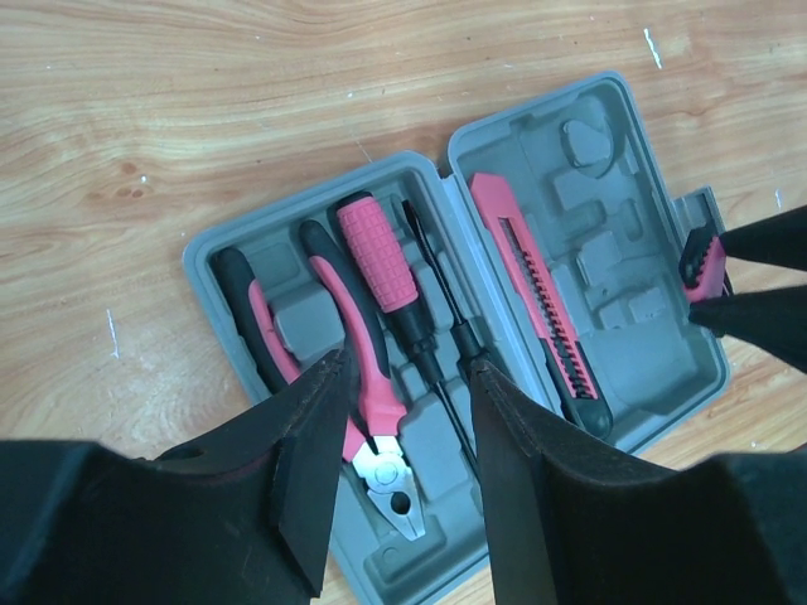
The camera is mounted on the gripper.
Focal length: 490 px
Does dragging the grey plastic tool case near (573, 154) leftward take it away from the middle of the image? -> no
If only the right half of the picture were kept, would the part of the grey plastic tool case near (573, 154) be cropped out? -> no
